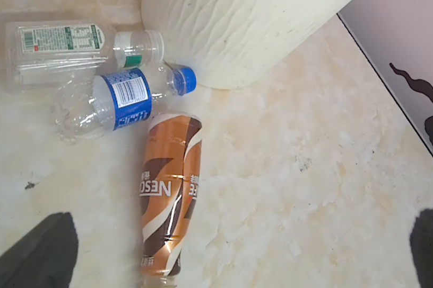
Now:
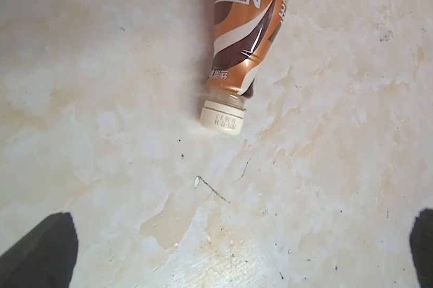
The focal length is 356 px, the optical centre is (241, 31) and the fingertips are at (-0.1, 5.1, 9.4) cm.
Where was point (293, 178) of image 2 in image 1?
out of view
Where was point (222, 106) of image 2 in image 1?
out of view
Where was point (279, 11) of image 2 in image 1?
[188, 191]
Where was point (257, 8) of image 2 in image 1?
[169, 196]
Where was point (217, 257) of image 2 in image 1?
out of view
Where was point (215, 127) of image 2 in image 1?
out of view
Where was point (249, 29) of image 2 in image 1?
[165, 216]
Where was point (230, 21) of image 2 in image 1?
[150, 213]
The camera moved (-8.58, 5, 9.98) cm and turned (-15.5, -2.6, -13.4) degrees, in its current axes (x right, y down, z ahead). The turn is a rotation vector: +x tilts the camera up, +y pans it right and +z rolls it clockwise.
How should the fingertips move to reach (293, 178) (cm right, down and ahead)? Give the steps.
Same point in image 1: out of view, so can't triangulate
Depth ≈ 31.1 cm
Right of the camera ≈ 4.5 cm
Down from the camera ≈ 12.1 cm
Offset = (right, down, depth) - fingertips = (4.5, 12.1, 31.1) - (-0.1, 5.1, 9.4) = (4.6, 7.0, 21.7) cm
Would the fingertips close on that exact spot? no
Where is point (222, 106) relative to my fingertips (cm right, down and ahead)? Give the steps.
Same point in image 1: out of view, so can't triangulate
Depth ≈ 25.8 cm
Right of the camera ≈ -1.4 cm
Down from the camera ≈ 5.1 cm
Offset = (right, down, depth) - fingertips = (-1.4, 5.1, 25.8) - (-0.1, 5.1, 9.4) = (-1.3, 0.0, 16.4) cm
Would the fingertips close on that exact spot? no
